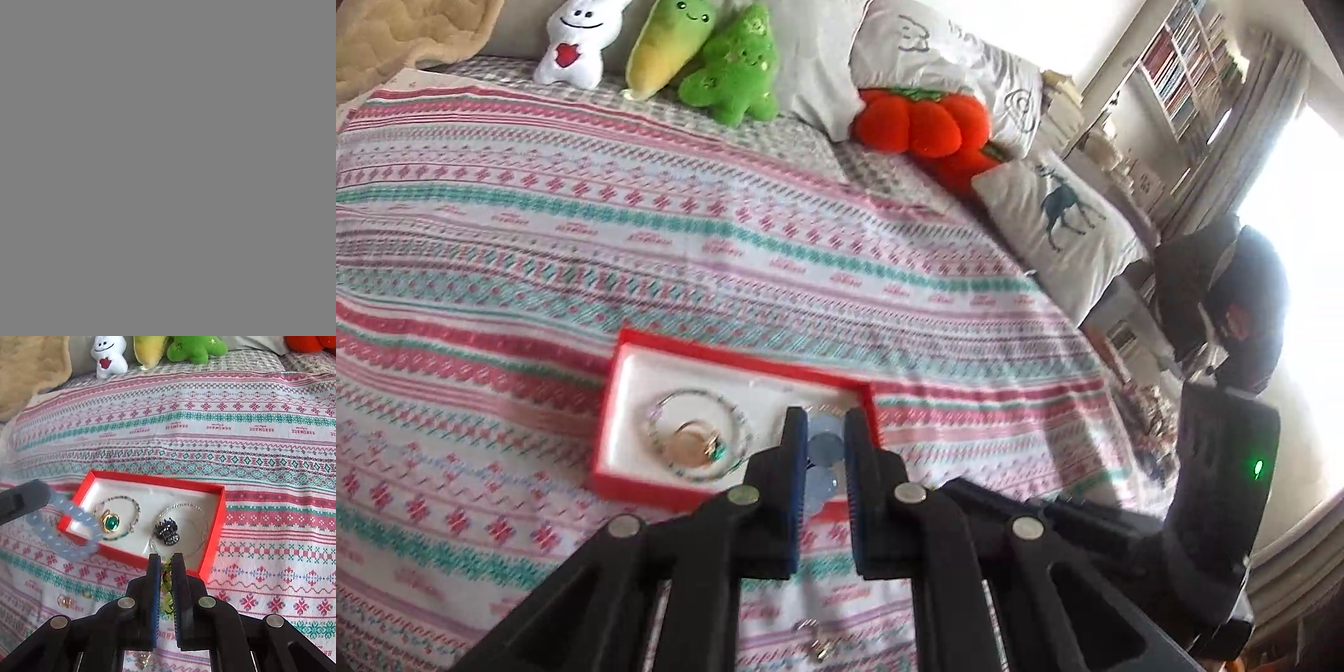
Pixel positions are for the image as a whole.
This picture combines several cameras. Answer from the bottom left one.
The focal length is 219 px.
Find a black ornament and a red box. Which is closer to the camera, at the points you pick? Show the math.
Black ornament: pixel (166, 532), depth ≈ 21.3 cm
Red box: pixel (159, 480), depth ≈ 24.3 cm
Depths: 21.3 < 24.3
Closer to the camera: black ornament
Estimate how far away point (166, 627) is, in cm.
19.6
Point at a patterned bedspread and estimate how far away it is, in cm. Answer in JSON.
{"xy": [307, 539], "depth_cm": 20.1}
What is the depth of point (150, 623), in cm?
6.8
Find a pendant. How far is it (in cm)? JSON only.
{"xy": [144, 659], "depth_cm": 18.2}
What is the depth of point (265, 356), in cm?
50.7
